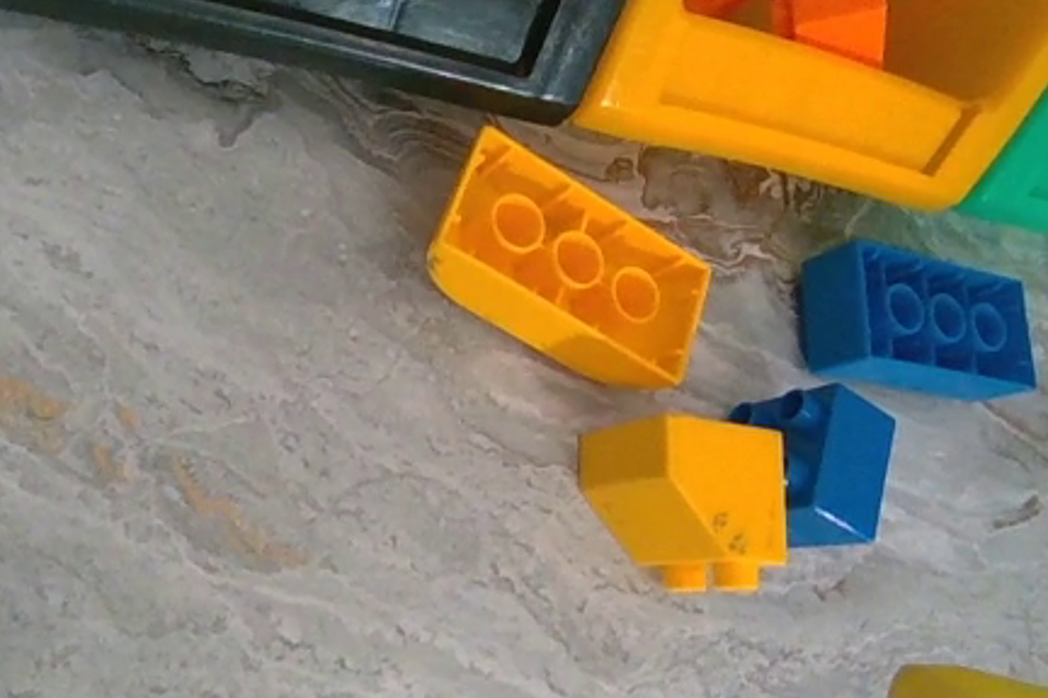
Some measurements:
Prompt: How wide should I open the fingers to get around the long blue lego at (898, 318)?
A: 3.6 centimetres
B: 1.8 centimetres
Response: A

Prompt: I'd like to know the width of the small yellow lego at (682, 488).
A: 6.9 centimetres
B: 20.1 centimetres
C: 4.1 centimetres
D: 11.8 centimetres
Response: C

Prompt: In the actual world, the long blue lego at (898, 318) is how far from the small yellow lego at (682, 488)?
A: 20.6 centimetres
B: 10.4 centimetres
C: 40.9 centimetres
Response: B

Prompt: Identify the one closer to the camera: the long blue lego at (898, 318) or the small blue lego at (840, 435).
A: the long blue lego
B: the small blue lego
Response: B

